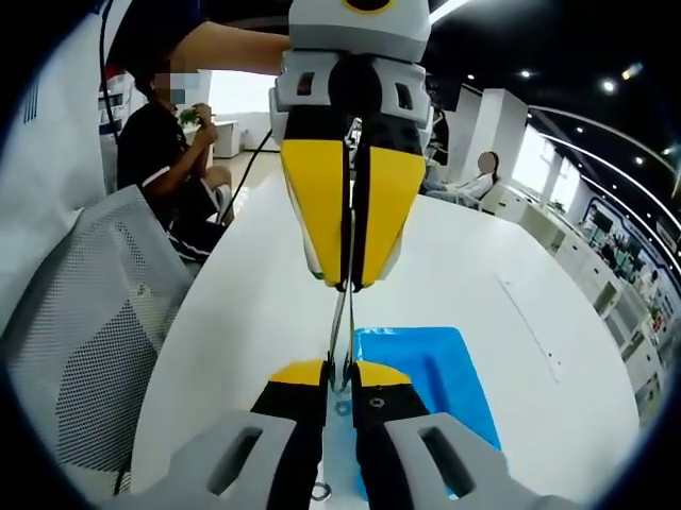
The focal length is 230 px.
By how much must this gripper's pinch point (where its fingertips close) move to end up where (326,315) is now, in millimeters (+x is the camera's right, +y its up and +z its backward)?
(-26, -7, -149)

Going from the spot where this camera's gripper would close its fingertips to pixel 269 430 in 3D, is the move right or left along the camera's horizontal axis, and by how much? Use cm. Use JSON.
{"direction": "left", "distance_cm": 2.5}

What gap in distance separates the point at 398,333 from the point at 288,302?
14.5 cm

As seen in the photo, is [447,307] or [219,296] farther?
[447,307]

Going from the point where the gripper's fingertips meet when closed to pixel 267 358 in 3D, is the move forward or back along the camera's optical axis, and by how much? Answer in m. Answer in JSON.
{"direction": "forward", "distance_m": 0.084}

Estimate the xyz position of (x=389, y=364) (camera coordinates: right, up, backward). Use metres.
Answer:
(0.051, -0.116, -0.225)

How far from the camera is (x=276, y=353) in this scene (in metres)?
0.218

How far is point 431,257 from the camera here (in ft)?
1.435

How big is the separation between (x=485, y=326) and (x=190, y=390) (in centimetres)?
40.8

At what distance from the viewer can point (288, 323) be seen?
252 millimetres

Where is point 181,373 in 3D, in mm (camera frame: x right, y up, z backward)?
(-166, -117, -164)

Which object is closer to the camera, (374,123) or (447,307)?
(374,123)

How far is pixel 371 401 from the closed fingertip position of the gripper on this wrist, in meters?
0.057

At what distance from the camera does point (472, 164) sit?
3373 mm

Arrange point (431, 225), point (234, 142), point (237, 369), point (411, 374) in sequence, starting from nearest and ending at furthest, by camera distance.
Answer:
point (237, 369), point (411, 374), point (431, 225), point (234, 142)

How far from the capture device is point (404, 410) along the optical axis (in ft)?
0.204

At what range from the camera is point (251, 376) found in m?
0.189

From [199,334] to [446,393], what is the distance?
28.5 cm

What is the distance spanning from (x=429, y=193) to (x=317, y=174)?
7.550 feet

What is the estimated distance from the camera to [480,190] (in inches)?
72.59

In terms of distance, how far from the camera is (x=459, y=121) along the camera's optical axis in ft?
10.774

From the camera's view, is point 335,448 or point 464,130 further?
point 464,130

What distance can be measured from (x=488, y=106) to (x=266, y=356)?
464.7 cm

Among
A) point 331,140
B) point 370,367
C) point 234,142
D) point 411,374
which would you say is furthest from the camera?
point 234,142

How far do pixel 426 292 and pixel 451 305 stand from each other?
4.9cm

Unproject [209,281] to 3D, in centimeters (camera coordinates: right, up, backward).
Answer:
(-18.9, -3.0, -27.5)

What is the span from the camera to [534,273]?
500 millimetres
